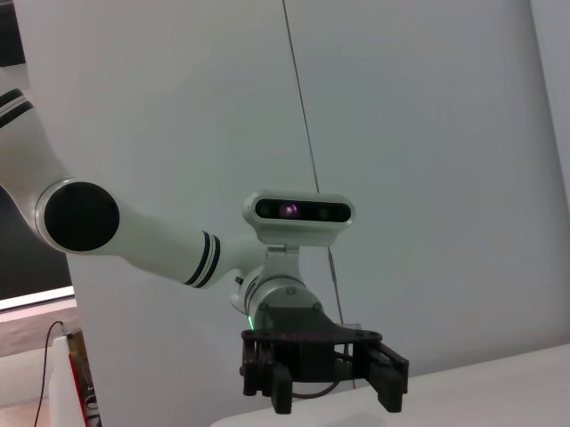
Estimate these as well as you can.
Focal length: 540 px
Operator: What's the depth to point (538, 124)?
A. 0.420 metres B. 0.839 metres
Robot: B. 0.839 metres
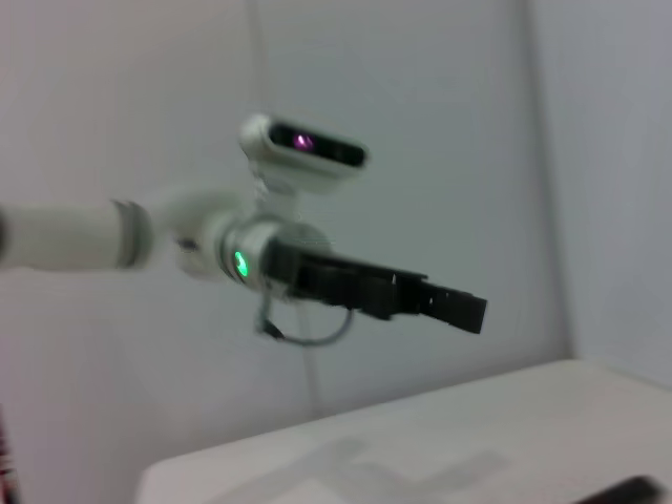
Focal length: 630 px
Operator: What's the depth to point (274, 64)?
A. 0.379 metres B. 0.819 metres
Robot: B. 0.819 metres
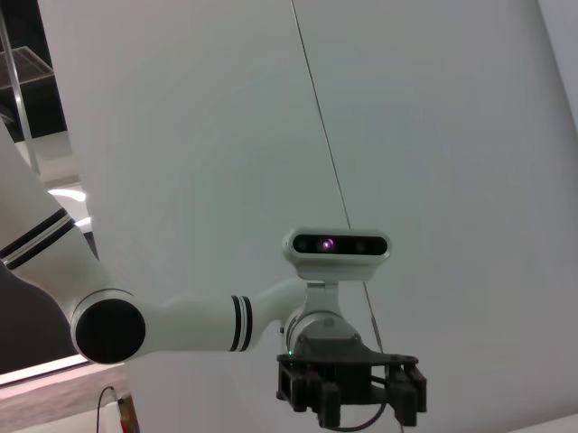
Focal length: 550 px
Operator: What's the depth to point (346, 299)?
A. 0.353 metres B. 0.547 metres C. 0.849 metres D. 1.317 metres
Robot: C. 0.849 metres
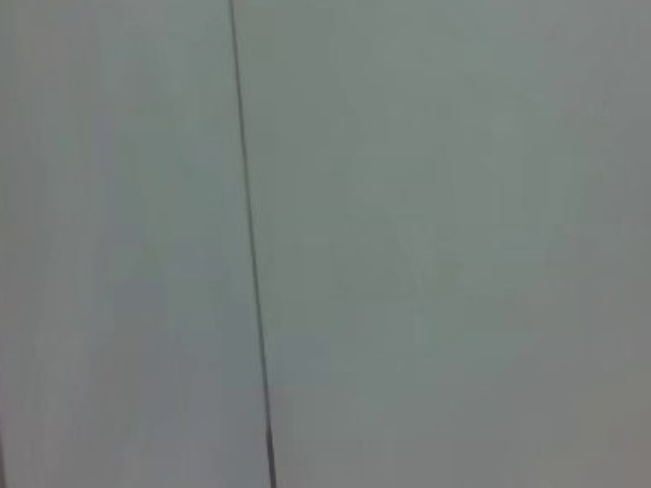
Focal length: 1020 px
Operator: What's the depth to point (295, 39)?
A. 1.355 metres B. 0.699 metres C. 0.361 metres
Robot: B. 0.699 metres
